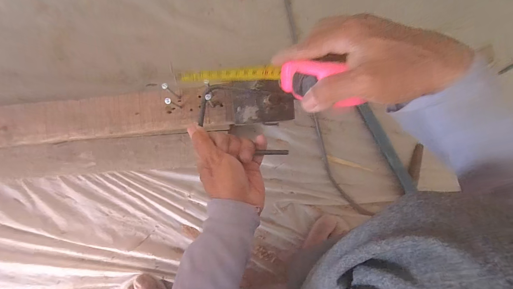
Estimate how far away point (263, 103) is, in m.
0.349
